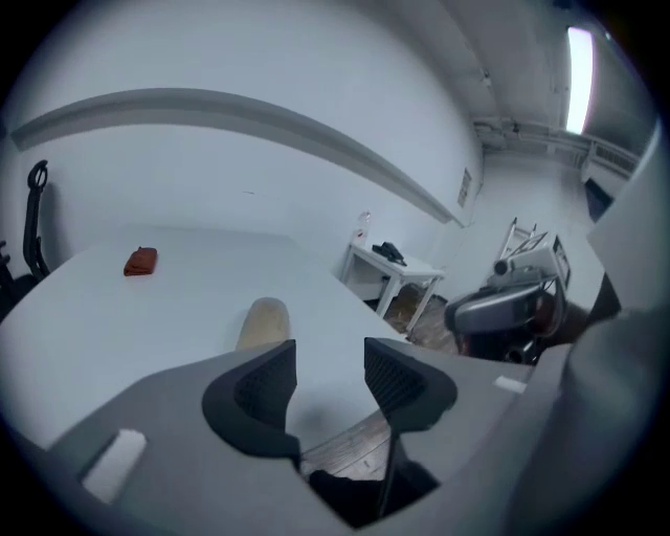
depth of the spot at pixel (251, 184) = 2.6 feet
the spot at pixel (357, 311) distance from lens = 1.4 feet
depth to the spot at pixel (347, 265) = 4.7 feet
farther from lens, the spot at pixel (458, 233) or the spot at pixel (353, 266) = The spot at pixel (458, 233)
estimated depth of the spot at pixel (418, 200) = 5.1 feet
